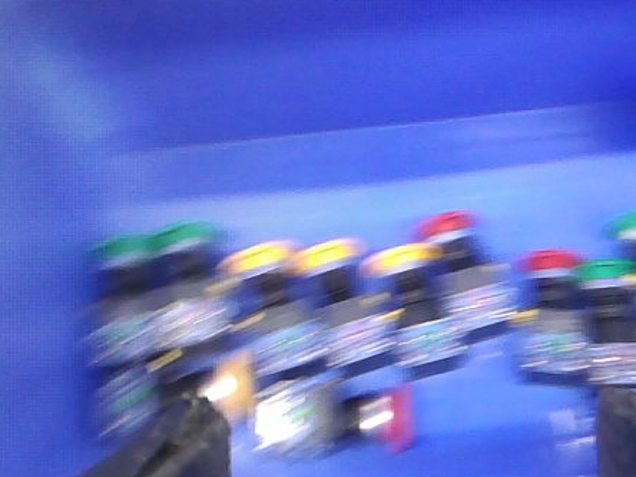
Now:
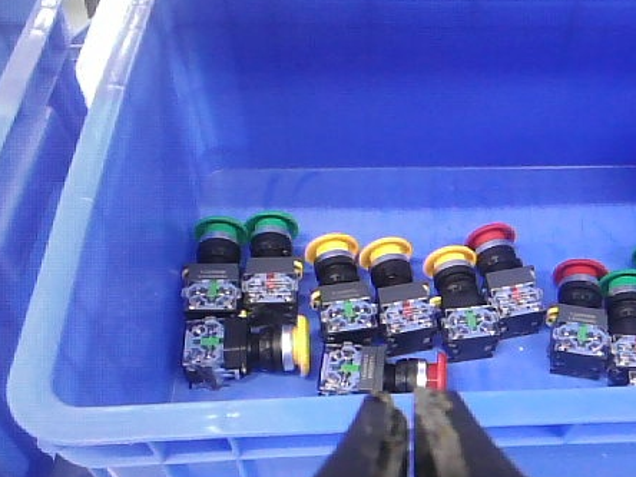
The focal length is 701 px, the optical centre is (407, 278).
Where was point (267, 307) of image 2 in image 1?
[190, 348]
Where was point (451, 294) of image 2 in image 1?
[408, 306]
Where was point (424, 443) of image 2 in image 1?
on the gripper
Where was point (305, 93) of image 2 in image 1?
[207, 64]
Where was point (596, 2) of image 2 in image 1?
out of view
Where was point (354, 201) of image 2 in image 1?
[286, 182]
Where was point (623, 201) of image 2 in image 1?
[602, 151]
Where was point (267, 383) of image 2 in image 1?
hidden
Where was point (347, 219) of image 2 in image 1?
[280, 208]
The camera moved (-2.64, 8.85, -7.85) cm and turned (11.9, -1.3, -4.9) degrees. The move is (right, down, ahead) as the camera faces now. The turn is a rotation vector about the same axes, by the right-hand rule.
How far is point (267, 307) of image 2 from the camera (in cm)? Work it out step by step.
In image 1: (190, 348)
Lens distortion: small
Corrected for the turn = (190, 348) rotated by (-11.9, 1.3, 4.9) degrees = (187, 480)
Shift in y = 480 - 307 = 173 px
Pixels from centre = 480 - 278 = 202 px
Depth = (focal length · move down - pixels from centre · move ahead) / shift = (701 · 8.85 - 202 · (-7.85)) / 173 = (6203.85 - (-1585.7)) / 173 = 7789.55 / 173 = 45.0 cm
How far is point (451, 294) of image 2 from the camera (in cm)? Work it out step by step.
In image 1: (408, 306)
Lens distortion: small
Corrected for the turn = (408, 306) rotated by (-11.9, 1.3, 4.9) degrees = (415, 456)
Shift in y = 456 - 294 = 162 px
Pixels from centre = 456 - 278 = 178 px
Depth = (focal length · move down - pixels from centre · move ahead) / shift = (701 · 8.85 - 178 · (-7.85)) / 162 = (6203.85 - (-1397.3)) / 162 = 7601.15 / 162 = 46.9 cm
